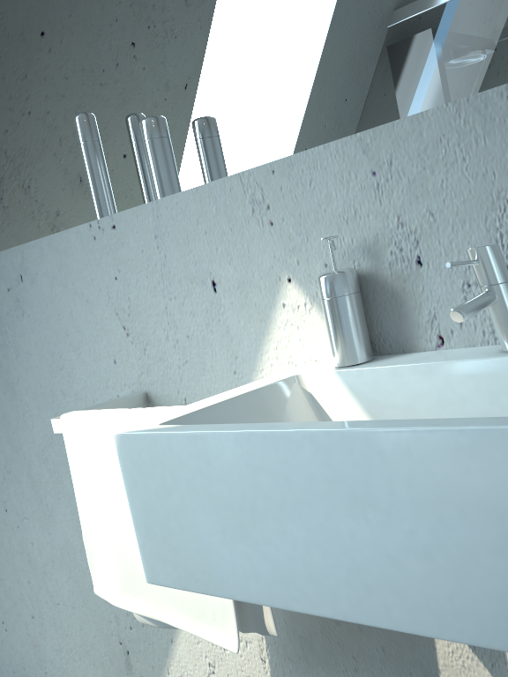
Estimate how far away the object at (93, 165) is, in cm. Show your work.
Endpoints: (84, 112), (107, 215)
Real size ≈ 22.3 cm
Size in the image = sqrt((107 - 84)^2 + (215 - 112)^2) = 106 px
Focal length ≈ 780 px
Distance from the camera = focal length * real size / size in the image = 780 * 22.3 / 106 = 164.1 cm
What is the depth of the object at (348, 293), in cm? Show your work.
Endpoints: (330, 236), (354, 365)
Real size ≈ 19.9 cm
Size in the image = sqrt((354 - 330)^2 + (365 - 236)^2) = 131 px
Distance from the camera = focal length * real size / size in the image = 780 * 19.9 / 131 = 118.5 cm
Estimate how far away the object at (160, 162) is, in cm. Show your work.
Endpoints: (153, 115), (169, 195)
Real size ≈ 15.7 cm
Size in the image = sqrt((169 - 153)^2 + (195 - 115)^2) = 82 px
Distance from the camera = focal length * real size / size in the image = 780 * 15.7 / 82 = 149.3 cm
